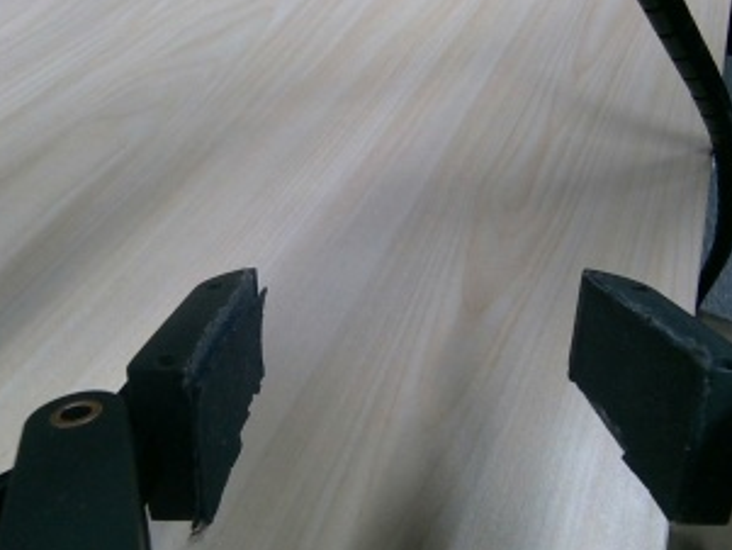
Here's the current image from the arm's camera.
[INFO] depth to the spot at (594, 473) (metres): 0.147
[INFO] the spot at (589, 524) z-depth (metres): 0.140
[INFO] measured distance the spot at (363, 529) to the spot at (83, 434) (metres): 0.095
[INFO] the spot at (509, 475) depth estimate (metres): 0.147
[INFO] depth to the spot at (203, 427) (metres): 0.071
